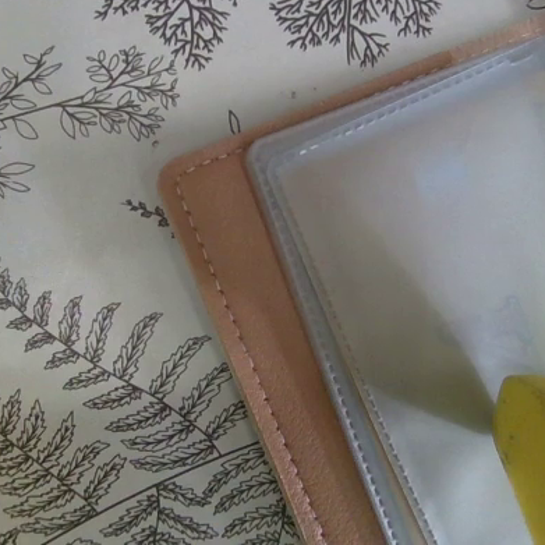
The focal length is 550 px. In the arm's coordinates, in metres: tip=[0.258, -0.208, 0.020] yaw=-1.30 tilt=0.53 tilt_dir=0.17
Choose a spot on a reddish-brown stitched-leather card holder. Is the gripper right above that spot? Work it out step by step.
Reddish-brown stitched-leather card holder: at (215, 213)
Where the gripper would land: (220, 399)
Error right in the picture ≈ 0.000 m
Error up in the picture ≈ 0.034 m
Picture right, in the arm's axes = (cos(yaw), sin(yaw)) = (cos(-1.30), sin(-1.30)) = (0.267, -0.964)
Picture up, in the arm's axes = (-sin(yaw), cos(yaw)) = (0.964, 0.267)
Move = error right * picture right + error up * picture up = 0.000 * (0.267, -0.964) + 0.034 * (0.964, 0.267) = (0.033, 0.009) m
New position = tip + move = (0.258, -0.208) + (0.033, 0.009) = (0.291, -0.199) m
Length of the move = sqrt(0.033^2 + 0.009^2) = 0.034 m
Lined up (within 0.02 m)? 0.034 >= 0.02, so no
